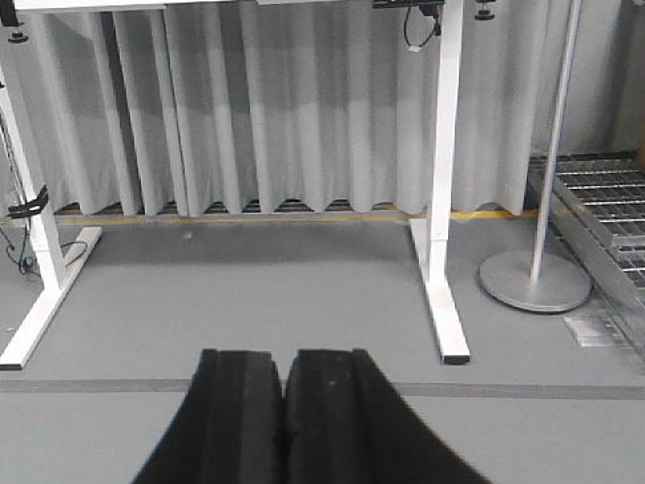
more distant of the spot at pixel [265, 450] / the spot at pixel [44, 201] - The spot at pixel [44, 201]
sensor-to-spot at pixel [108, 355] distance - 1.59 metres
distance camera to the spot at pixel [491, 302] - 1.76 metres
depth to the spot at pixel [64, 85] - 1.97 metres
